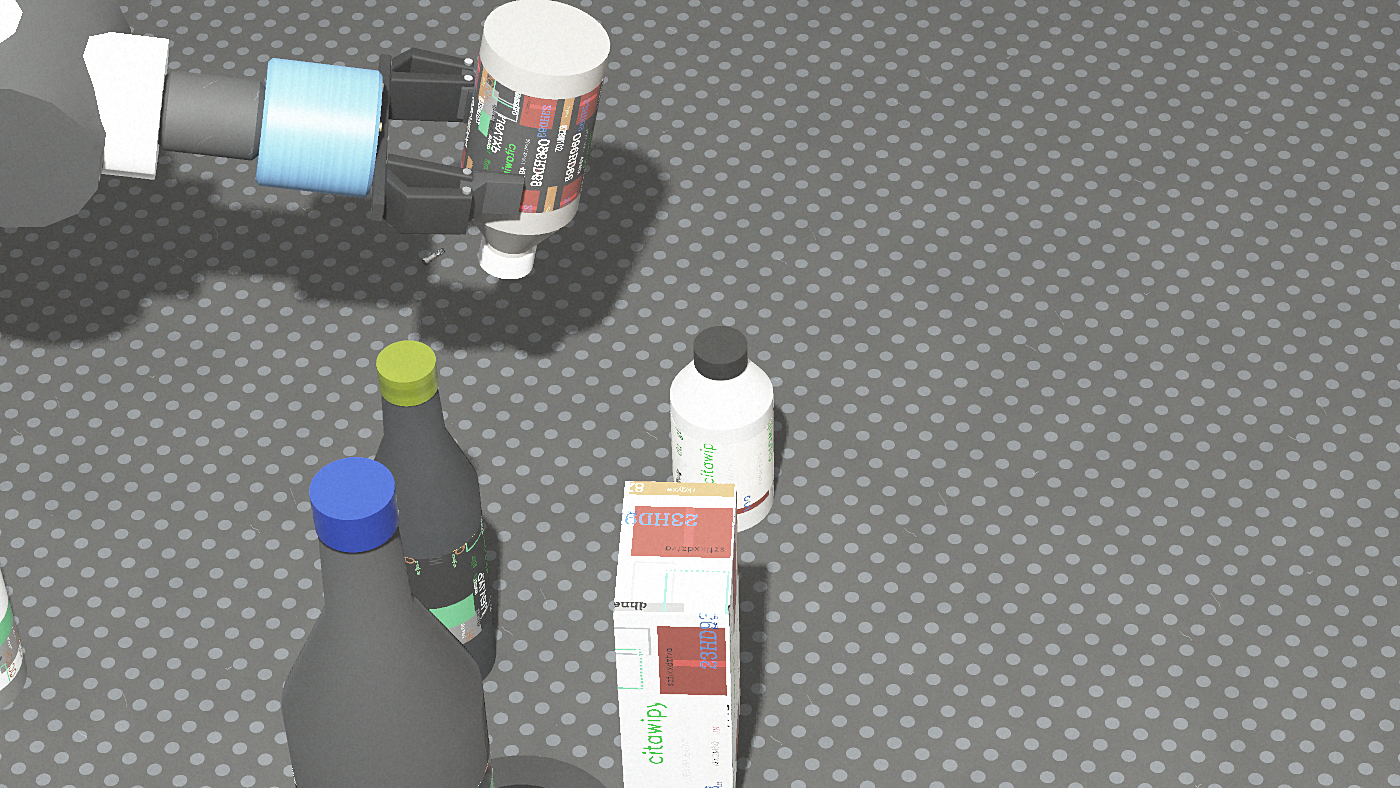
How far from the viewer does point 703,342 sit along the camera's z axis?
1745mm

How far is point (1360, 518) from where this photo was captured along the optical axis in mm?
1810

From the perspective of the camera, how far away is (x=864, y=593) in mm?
1778

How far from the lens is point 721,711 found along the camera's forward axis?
5.246 ft

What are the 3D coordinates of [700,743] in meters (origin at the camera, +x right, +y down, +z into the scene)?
(0.000, 0.179, 1.618)

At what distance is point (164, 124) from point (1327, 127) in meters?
0.806

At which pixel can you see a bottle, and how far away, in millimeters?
(534, 121), 1610 millimeters

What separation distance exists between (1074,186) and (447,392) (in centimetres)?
42.8

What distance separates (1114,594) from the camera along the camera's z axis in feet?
5.819

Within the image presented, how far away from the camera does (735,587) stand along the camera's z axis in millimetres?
1622

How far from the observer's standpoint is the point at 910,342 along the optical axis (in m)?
1.917

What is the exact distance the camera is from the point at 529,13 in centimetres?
162.7

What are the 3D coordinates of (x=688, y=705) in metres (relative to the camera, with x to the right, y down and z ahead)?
(-0.006, 0.157, 1.597)

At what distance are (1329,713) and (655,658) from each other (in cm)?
39.1

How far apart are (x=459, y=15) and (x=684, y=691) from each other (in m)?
0.707

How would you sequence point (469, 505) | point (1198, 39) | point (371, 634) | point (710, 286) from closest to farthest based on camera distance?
point (371, 634) < point (469, 505) < point (710, 286) < point (1198, 39)

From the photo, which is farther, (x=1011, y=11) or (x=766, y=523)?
(x=1011, y=11)

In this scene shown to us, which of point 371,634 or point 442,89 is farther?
point 442,89
